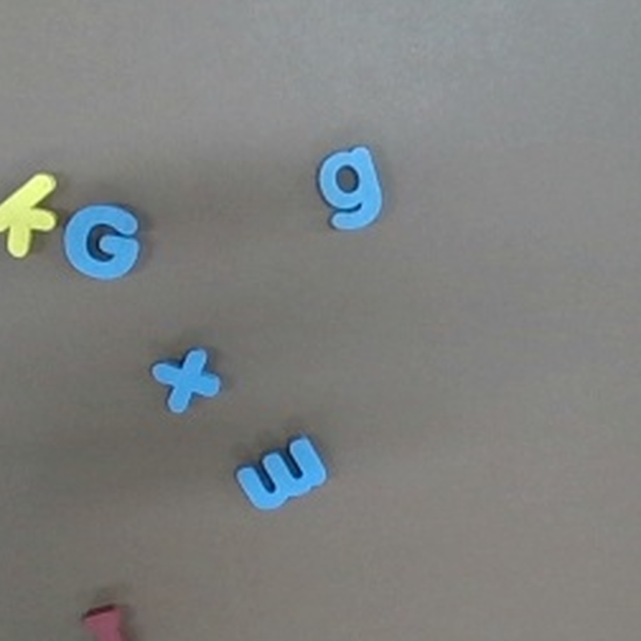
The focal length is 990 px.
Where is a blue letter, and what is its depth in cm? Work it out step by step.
Position in the image: (100, 237)
Opposite edges: (101, 204), (101, 278)
Span in the image = 278 - 204 = 74 px
True span: about 3.1 cm
Distance from the camera = focal length * true span / span in the image = 990 * 3.1 / 74 = 41.5 cm
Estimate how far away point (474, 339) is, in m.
0.44
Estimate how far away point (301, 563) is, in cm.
46.6
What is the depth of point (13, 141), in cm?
41.2
